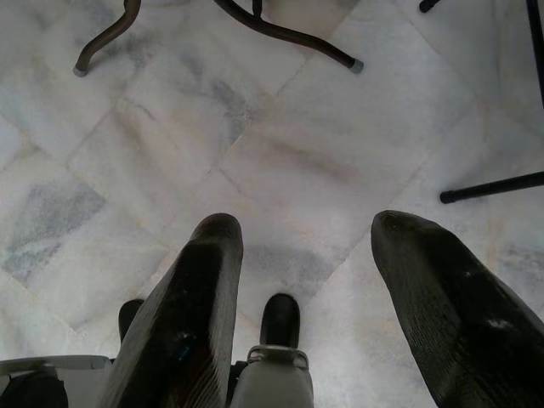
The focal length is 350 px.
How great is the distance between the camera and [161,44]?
779mm

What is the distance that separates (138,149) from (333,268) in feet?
1.578

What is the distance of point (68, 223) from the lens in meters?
0.730

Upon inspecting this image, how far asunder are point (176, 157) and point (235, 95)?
7.22 inches

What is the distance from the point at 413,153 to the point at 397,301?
655 mm

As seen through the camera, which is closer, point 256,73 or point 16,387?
point 16,387

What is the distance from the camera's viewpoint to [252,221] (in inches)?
27.22

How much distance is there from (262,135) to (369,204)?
0.260 m

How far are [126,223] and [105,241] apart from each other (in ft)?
0.186

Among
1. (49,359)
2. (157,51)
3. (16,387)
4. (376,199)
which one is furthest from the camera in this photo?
(157,51)

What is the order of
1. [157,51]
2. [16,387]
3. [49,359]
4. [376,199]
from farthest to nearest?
1. [157,51]
2. [376,199]
3. [49,359]
4. [16,387]

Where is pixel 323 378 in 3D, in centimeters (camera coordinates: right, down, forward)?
(9.5, 33.1, 63.7)

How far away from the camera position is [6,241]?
2.422ft

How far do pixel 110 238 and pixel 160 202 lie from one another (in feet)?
0.419

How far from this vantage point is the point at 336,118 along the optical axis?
0.709 metres

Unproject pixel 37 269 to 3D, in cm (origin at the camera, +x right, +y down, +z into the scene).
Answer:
(-49.7, 14.5, 72.1)

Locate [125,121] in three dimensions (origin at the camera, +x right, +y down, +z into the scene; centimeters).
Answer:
(-32.6, -17.8, 75.6)

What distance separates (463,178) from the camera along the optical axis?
26.30 inches

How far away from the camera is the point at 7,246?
0.736 m

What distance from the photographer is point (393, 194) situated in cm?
67.4

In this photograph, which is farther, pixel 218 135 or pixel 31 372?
pixel 218 135

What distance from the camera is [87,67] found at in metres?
0.762

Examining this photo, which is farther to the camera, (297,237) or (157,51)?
(157,51)
